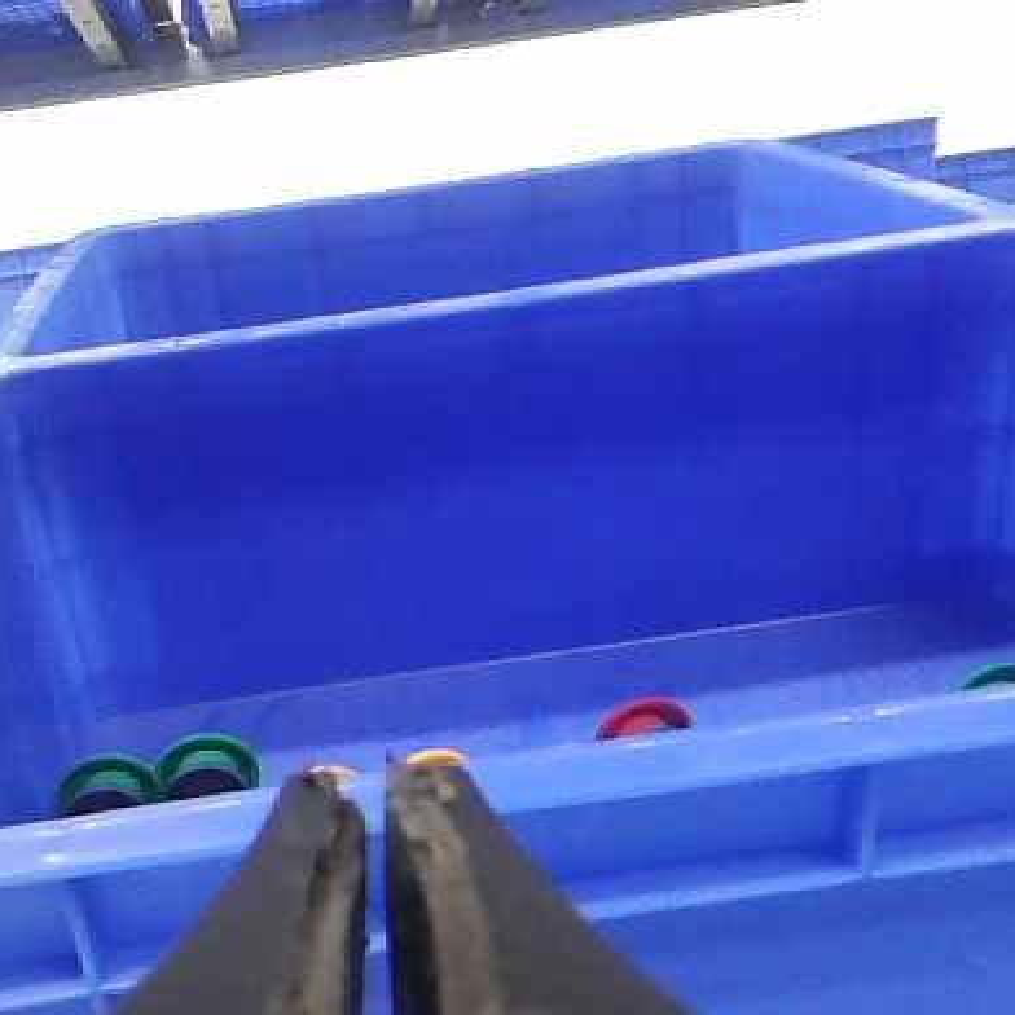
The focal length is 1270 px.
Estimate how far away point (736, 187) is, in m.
0.793
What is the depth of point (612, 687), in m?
0.524
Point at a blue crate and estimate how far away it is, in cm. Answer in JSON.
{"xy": [270, 265], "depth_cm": 80.2}
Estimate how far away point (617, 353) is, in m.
0.499
